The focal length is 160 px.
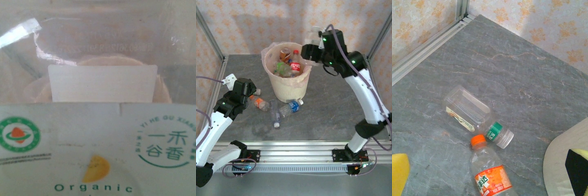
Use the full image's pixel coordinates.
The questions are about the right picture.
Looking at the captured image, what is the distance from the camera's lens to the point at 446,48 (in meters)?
0.469

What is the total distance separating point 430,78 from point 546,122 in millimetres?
320

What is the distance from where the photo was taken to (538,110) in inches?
17.09

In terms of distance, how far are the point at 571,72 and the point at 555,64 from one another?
5.9 cm

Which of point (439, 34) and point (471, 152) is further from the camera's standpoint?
point (439, 34)

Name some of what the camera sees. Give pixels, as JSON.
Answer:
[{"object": "green-capped clear bottle", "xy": [473, 114]}]

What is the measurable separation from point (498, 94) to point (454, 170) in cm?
21.4

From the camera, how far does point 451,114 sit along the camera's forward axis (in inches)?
13.47

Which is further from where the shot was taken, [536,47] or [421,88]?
[536,47]

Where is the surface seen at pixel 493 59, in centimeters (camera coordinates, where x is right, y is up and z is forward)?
(1.2, 11.8, 49.1)

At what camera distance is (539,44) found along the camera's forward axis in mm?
566

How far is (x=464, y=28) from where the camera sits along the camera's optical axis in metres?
0.532

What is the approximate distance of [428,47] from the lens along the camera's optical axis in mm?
472

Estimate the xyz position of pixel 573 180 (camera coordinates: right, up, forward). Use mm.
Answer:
(45, -45, 88)

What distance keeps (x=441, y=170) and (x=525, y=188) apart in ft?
0.575

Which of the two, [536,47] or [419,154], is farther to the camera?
[536,47]

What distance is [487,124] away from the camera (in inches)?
13.02

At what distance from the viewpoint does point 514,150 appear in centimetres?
36.4
